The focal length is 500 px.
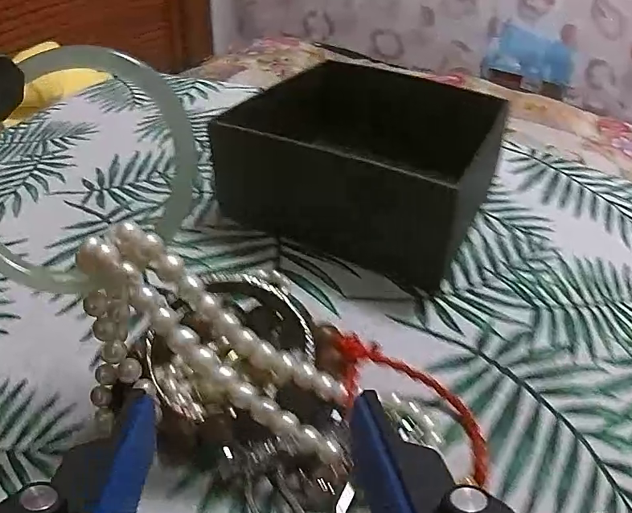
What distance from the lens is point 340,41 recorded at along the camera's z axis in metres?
2.109

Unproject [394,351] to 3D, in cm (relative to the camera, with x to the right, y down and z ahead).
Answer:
(3.2, 3.8, 19.6)

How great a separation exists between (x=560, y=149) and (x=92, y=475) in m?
1.204

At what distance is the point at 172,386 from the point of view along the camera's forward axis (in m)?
0.155

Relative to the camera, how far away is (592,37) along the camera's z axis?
1.637 metres

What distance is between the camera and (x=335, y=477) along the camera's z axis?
0.484 feet

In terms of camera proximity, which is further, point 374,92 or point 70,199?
point 374,92

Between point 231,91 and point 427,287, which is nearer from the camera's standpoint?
point 427,287

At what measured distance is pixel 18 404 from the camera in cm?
16.5

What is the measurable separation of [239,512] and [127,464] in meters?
0.066

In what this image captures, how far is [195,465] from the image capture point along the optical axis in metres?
0.153

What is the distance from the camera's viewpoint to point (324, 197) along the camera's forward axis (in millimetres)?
223

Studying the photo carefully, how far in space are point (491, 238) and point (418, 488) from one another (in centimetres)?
20.0

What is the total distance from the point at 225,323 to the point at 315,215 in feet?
0.356

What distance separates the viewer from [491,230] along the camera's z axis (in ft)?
0.870

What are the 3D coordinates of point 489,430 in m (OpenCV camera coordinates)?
(0.065, 0.062, 0.167)

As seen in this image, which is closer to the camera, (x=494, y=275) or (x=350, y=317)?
(x=350, y=317)
